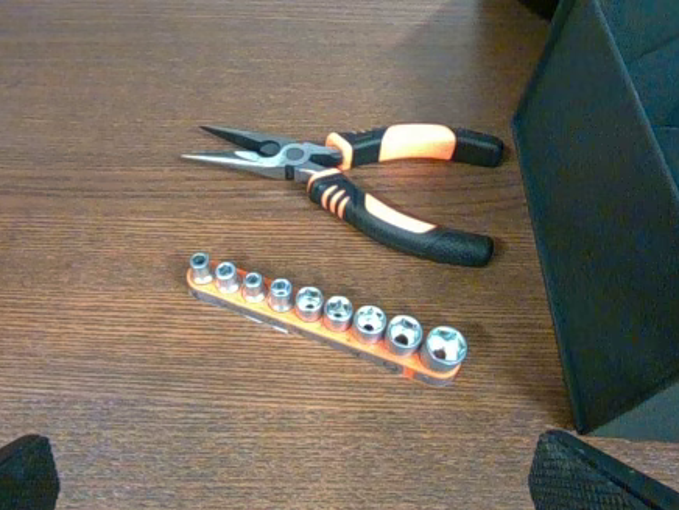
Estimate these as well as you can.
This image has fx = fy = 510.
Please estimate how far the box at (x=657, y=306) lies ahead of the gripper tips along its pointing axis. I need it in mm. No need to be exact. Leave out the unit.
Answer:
59
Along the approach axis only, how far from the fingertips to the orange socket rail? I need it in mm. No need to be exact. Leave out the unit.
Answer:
115
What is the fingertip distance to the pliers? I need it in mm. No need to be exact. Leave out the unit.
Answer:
194
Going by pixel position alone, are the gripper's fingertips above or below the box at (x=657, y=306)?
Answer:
Below.
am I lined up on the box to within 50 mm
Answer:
No.
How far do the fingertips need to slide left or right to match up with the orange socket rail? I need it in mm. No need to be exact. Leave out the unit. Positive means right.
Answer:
-5
